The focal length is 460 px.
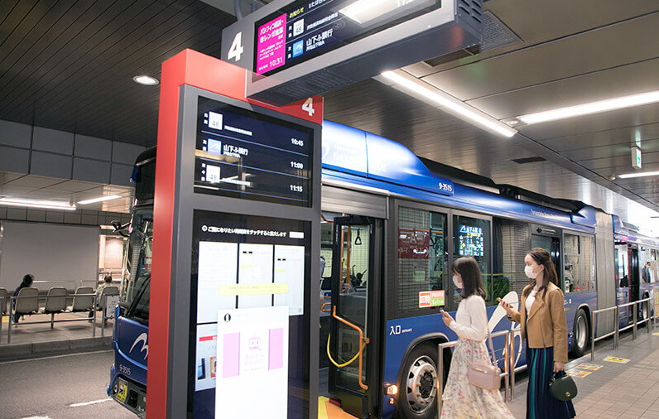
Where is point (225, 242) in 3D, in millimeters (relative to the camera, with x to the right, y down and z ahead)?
(-612, 193, 2696)

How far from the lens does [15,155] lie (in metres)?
8.53

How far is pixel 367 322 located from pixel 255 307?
7.80 ft

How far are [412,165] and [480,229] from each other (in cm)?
172

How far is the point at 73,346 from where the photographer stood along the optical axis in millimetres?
9961

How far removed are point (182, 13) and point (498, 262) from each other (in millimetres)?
5608

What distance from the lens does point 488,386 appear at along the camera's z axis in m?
4.18

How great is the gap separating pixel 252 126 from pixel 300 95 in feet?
1.17

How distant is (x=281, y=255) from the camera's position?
117 inches

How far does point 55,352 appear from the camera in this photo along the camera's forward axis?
31.6ft

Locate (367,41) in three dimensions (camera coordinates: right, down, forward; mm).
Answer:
(194, -847, 2305)

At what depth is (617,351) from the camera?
1014 cm

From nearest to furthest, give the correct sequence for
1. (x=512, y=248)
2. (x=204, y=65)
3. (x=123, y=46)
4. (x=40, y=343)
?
1. (x=204, y=65)
2. (x=123, y=46)
3. (x=512, y=248)
4. (x=40, y=343)

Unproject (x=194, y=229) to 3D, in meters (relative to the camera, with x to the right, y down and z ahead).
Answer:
(-0.76, 0.11, 2.55)

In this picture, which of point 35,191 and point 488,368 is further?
point 35,191

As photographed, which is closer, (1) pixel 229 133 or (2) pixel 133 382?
(1) pixel 229 133

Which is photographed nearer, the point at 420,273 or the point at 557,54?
the point at 557,54

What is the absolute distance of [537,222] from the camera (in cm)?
842

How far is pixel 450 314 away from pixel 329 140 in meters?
2.92

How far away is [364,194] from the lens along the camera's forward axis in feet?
15.9

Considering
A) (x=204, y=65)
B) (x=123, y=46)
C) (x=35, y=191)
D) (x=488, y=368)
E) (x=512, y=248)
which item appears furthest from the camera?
(x=35, y=191)

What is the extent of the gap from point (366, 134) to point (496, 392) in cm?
296

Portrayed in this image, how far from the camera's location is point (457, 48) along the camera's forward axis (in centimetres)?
225
